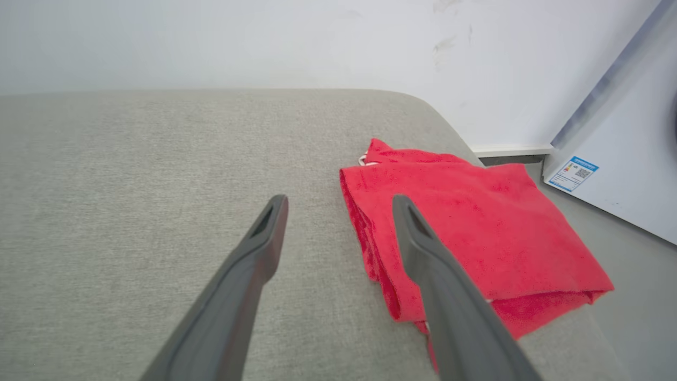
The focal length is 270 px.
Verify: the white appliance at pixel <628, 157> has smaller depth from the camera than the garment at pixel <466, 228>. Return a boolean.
false
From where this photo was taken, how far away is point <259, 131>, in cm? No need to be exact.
The depth is 29 centimetres.
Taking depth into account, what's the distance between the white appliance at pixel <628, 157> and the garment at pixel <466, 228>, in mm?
Somewhere around 795 millimetres.
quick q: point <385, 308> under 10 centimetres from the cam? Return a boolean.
false
